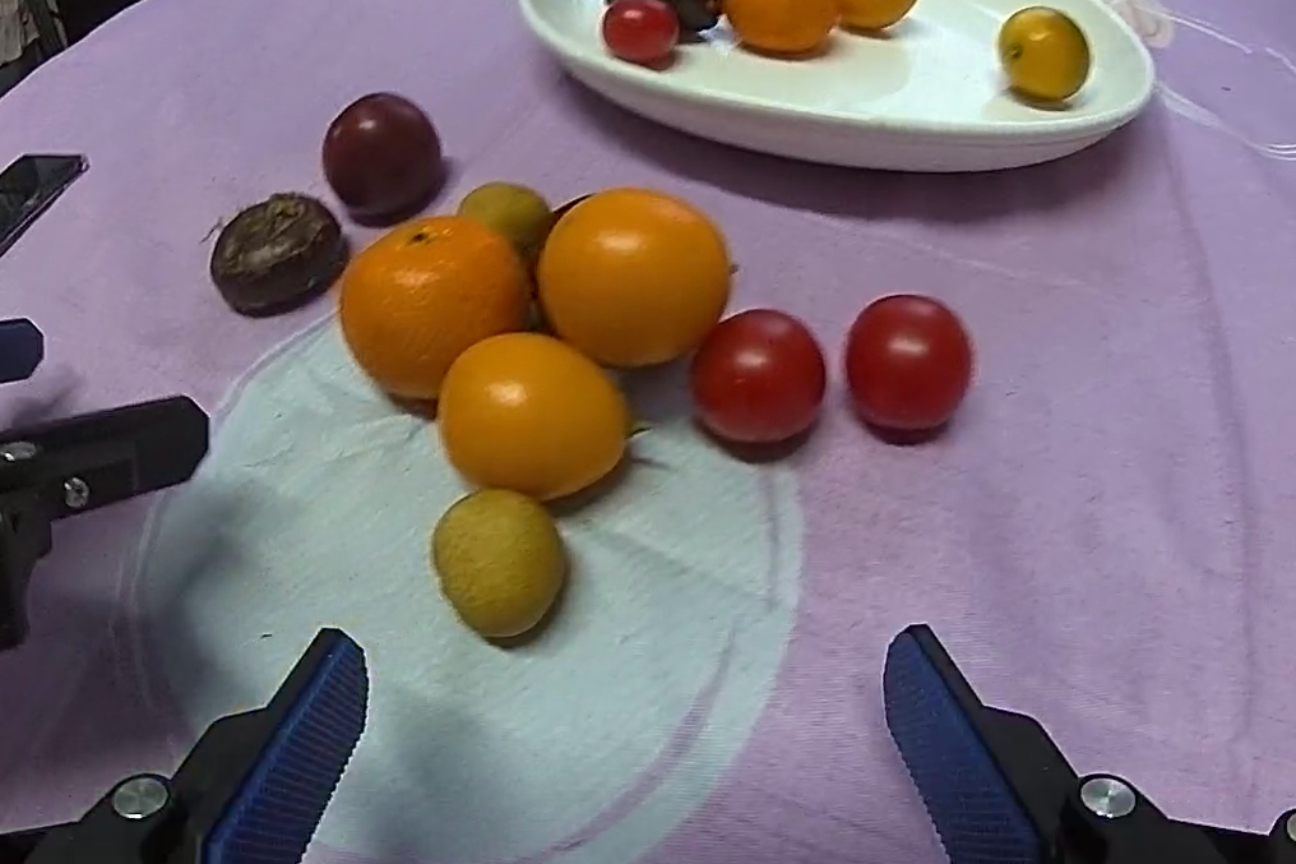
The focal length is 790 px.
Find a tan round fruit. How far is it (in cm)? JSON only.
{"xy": [499, 559], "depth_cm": 13.6}
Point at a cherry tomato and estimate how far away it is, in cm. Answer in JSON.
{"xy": [754, 380], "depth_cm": 15.6}
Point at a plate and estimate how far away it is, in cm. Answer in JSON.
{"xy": [917, 98], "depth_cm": 25.8}
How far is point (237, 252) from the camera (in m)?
0.206
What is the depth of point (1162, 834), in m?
0.061
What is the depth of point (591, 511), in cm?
16.5
